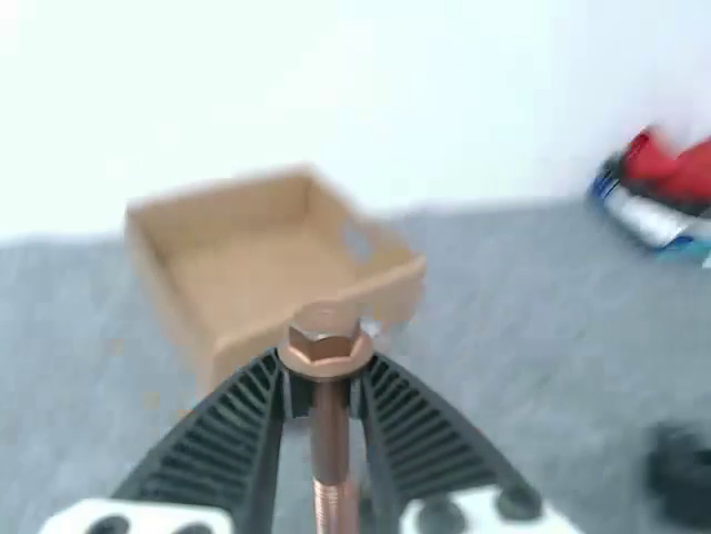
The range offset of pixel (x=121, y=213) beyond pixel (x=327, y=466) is 14.5 in.
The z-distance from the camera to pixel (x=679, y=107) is 27.0 in.
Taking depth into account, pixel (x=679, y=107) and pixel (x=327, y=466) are 30.1 in apart.
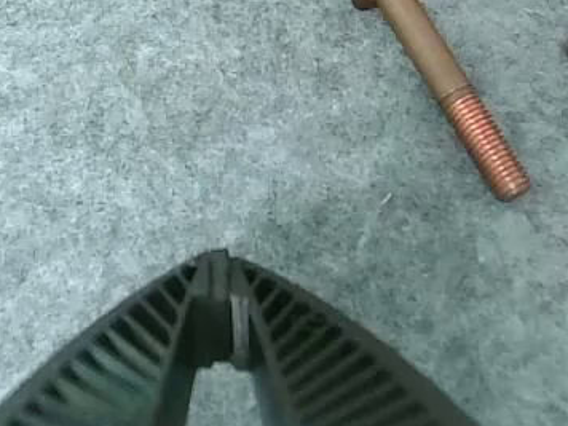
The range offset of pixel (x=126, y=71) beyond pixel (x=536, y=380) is 1.0 in.
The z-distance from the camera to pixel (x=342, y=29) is 7.8 in.
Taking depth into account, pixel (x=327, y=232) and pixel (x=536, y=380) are 2.3 in apart.
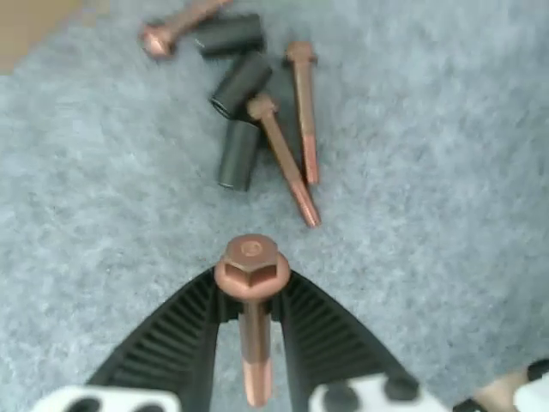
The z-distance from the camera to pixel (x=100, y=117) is 8.2 in.
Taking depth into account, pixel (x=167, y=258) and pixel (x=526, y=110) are 9.0 in apart.
